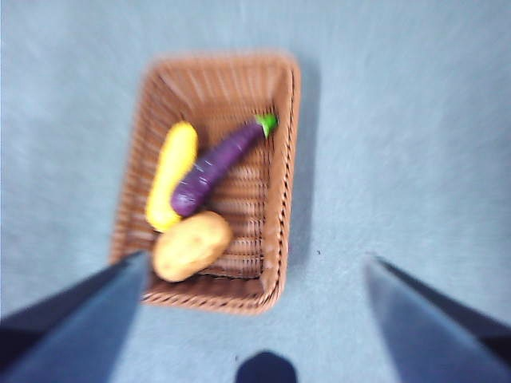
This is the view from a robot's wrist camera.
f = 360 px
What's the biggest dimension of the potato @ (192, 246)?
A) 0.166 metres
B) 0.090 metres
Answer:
B)
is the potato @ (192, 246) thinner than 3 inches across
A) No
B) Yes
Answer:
B)
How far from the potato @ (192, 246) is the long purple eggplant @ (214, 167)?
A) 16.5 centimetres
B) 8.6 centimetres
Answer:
B)
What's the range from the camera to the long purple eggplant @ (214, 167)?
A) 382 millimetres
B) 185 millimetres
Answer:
A)
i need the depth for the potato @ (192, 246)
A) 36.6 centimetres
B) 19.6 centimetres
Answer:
A)
